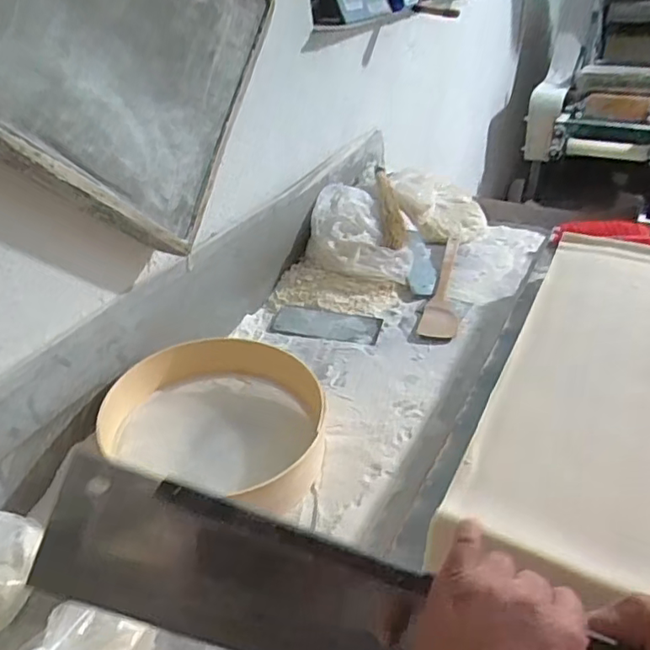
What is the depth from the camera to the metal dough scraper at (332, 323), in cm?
109.6
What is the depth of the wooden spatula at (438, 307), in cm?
117.8
